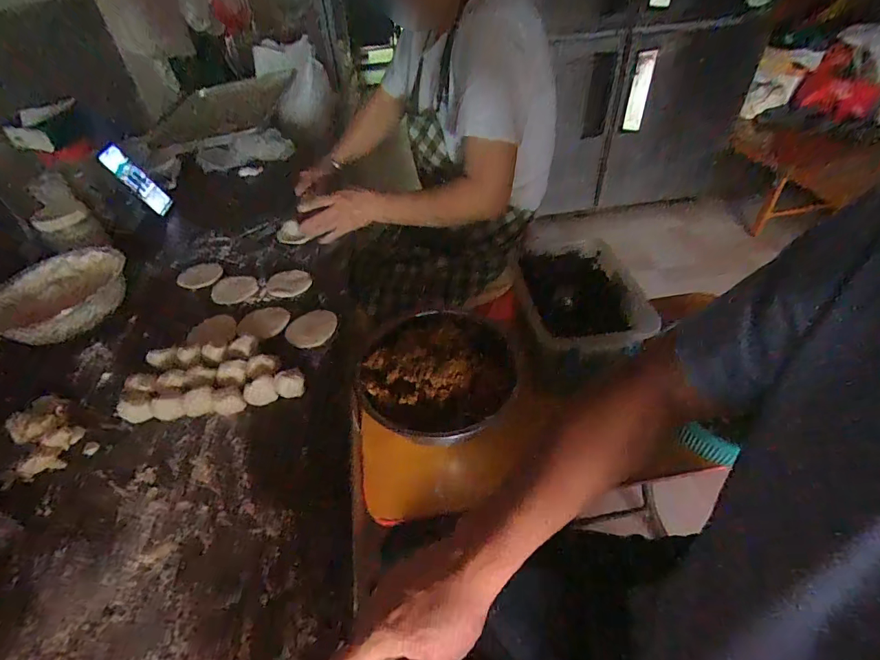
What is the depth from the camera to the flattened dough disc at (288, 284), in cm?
78.4
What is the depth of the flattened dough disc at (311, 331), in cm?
69.1
